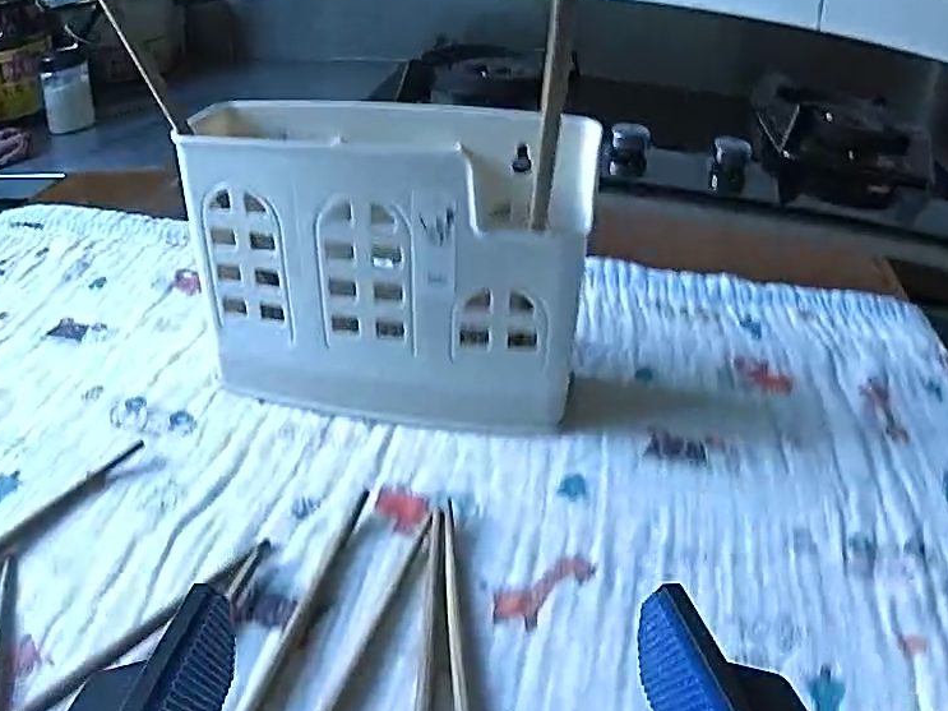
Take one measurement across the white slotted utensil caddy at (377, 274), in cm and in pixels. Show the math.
Physical size ≈ 15.6 cm
Edges: (367, 416), (390, 104)
Size in pixels = sqrt((390 - 367)^2 + (416 - 104)^2) = 313 px
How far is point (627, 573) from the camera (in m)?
0.310
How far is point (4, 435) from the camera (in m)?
0.384
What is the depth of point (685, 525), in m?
0.336
